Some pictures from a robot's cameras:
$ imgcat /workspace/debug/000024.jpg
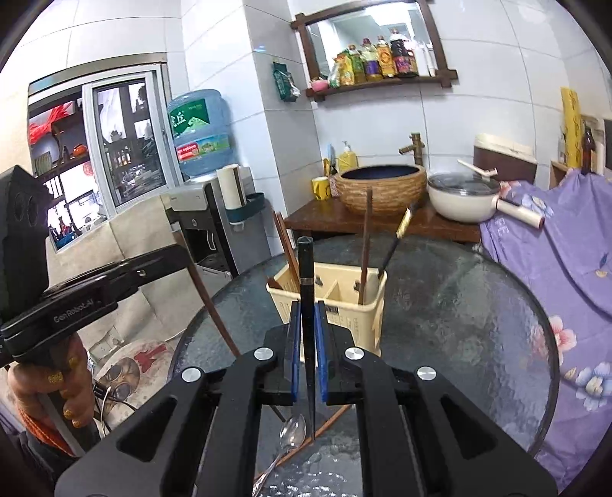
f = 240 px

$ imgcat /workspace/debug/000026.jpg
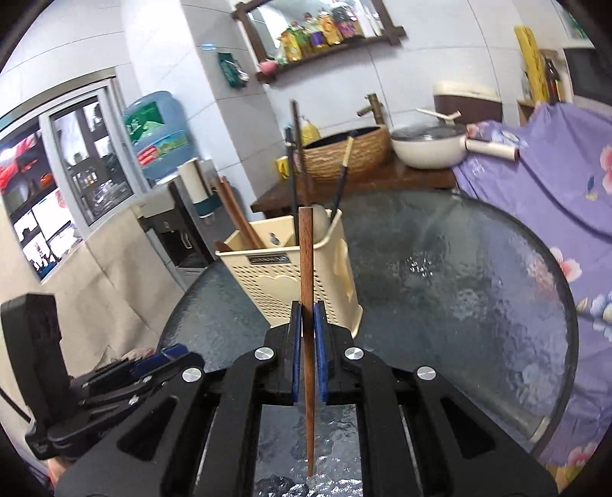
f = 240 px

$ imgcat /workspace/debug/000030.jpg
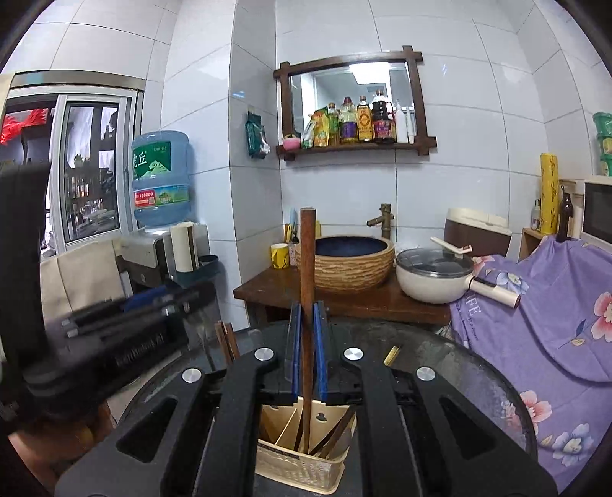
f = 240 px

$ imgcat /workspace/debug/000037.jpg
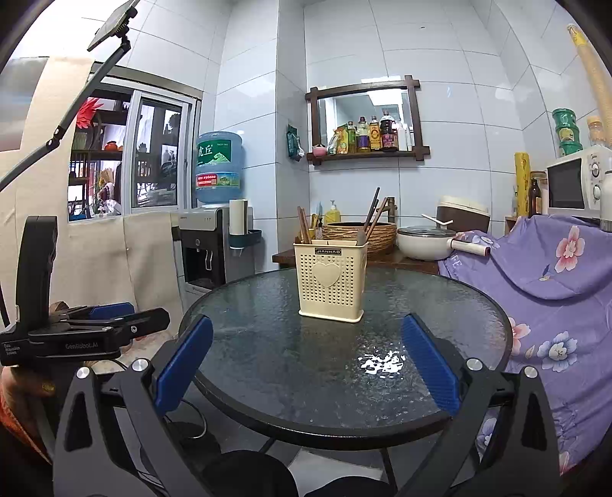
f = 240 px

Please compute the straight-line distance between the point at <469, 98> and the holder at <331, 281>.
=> 149 centimeters
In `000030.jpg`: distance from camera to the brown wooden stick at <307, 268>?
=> 12 centimeters
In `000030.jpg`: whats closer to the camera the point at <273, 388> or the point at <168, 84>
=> the point at <273, 388>
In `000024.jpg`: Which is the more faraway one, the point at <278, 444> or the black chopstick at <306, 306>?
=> the point at <278, 444>
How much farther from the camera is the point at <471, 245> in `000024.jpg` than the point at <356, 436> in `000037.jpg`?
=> 46 centimeters
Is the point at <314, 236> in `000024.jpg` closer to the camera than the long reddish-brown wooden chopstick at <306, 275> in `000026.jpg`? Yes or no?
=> no
